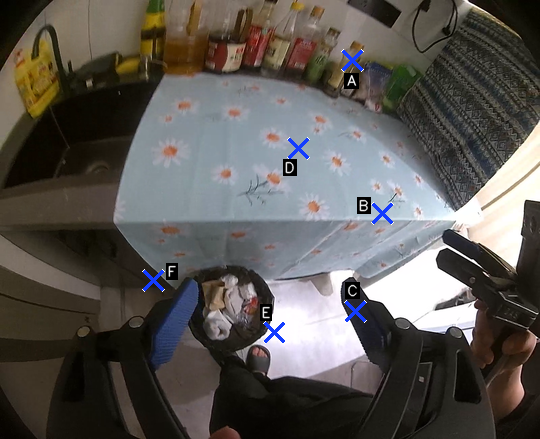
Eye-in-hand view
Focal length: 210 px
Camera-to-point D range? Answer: Roughly 37.0 centimetres from the viewpoint.
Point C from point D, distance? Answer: It comes to 33.8 centimetres.
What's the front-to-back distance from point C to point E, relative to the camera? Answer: Point E is farther by 94.4 centimetres.
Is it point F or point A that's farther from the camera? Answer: Point F.
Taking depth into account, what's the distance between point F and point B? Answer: 93.8 centimetres
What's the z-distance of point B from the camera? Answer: Maybe 36.5 centimetres.
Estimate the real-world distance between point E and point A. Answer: Approximately 122.8 centimetres.
